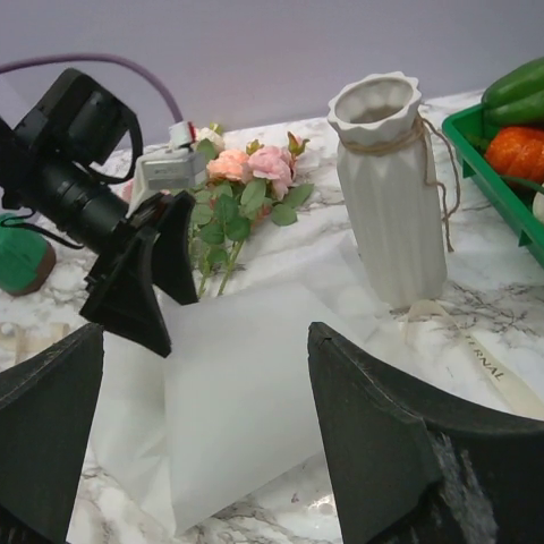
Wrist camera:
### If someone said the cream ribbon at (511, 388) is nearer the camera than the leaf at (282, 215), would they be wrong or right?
right

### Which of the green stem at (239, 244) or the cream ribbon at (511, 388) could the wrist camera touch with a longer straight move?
the green stem

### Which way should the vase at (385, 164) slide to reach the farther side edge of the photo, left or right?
left

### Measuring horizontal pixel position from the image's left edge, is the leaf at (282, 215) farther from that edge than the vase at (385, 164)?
no

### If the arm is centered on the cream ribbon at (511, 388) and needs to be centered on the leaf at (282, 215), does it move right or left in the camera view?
left

